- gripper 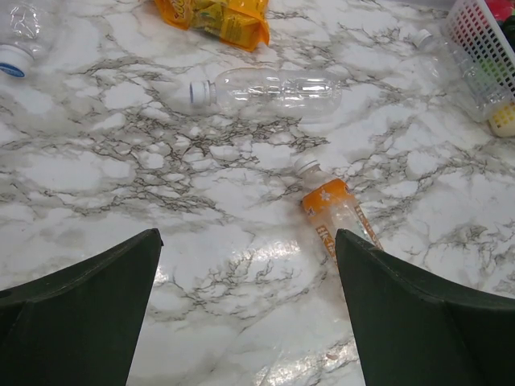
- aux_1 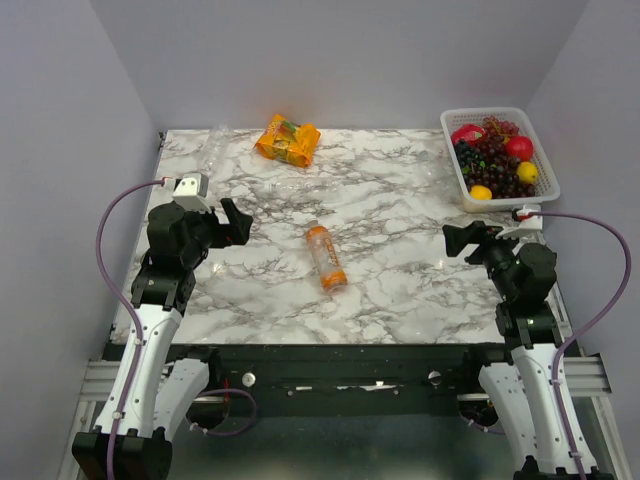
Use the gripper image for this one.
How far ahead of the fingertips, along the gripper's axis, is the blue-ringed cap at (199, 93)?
27.0cm
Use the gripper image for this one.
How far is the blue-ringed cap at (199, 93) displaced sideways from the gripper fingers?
Left: 6.9cm
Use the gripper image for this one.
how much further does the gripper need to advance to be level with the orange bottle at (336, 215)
14.0cm
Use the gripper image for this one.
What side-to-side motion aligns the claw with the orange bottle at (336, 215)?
Right: 9.7cm
